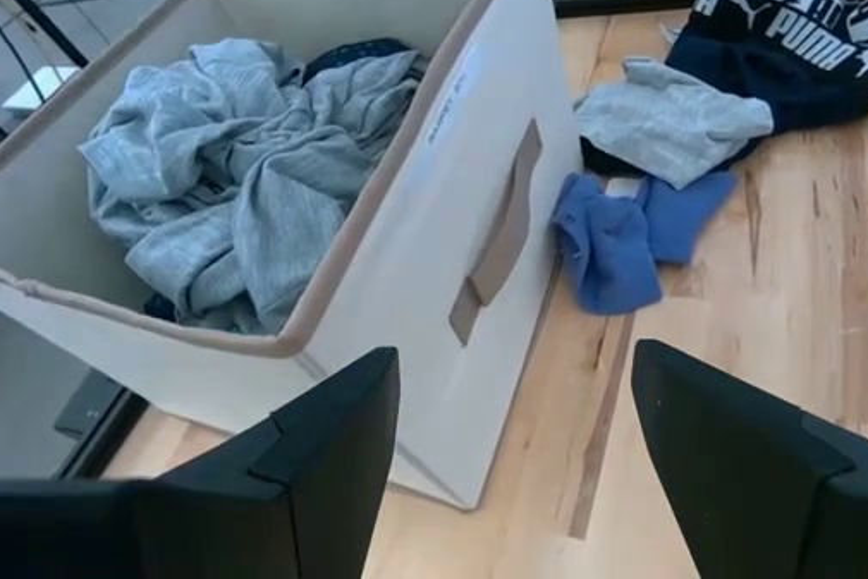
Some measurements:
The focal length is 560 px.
If you counted objects on each side of the photo's vertical midline, which side's count, right or left, would leave out the blue cloth located at x=617, y=232? left
If the blue cloth located at x=617, y=232 were pushed to the right in the image, would it end up nearer the photo's centre? no
